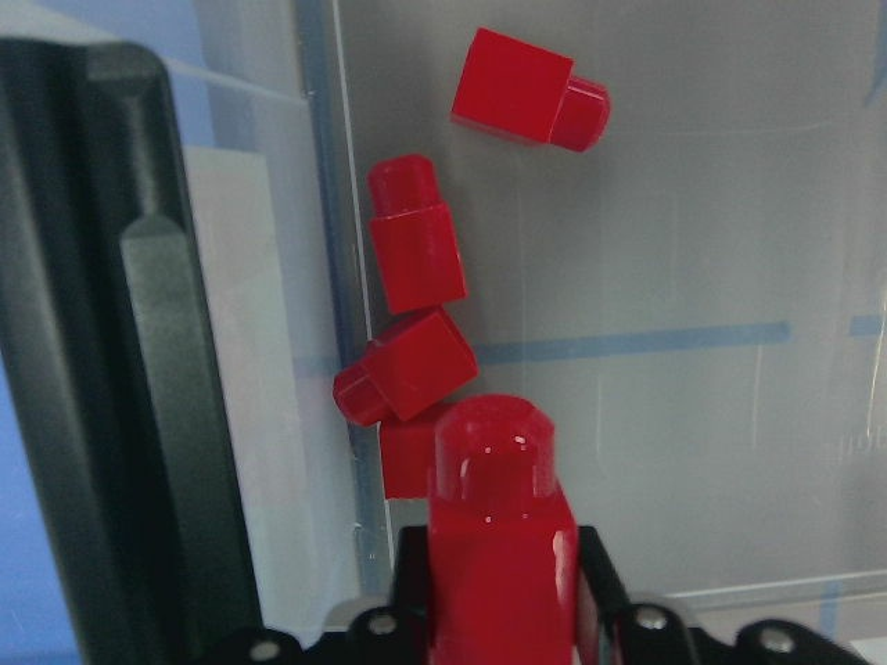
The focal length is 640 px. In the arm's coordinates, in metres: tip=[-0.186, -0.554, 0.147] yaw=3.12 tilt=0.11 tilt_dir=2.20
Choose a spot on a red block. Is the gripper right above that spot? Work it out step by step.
Red block: at (492, 541)
Where the gripper would land: (497, 565)
Gap right in the image ≈ -0.003 m
Gap up in the image ≈ 0.019 m
Image right, in the arm's axes = (cos(yaw), sin(yaw)) = (cos(3.12), sin(3.12)) = (-1.000, 0.022)
Image up, in the arm's axes = (-sin(yaw), cos(yaw)) = (-0.022, -1.000)
Move = gap right · image right + gap up · image up = -0.003 · (-1.000, 0.022) + 0.019 · (-0.022, -1.000) = (0.003, -0.019) m
Goal = tip + move = (-0.186, -0.554) + (0.003, -0.019) = (-0.183, -0.573) m
Length of the move = √(0.003² + (-0.019)²) = 0.019 m
Lined up (within 0.02 m)? 0.019 < 0.02, so yes
